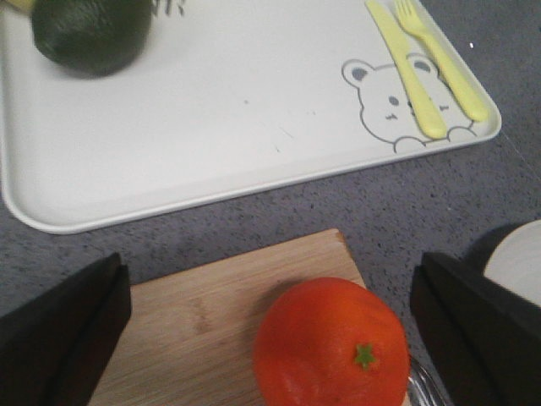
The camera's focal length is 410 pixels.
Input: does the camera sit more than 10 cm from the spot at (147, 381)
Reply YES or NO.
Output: YES
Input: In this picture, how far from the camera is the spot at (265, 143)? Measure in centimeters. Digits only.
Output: 30.0
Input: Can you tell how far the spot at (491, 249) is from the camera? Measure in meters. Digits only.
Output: 0.307
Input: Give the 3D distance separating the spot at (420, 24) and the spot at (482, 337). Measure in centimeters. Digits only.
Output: 39.8
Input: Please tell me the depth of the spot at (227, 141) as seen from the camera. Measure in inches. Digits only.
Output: 11.5
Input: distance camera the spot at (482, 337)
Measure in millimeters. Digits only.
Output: 75
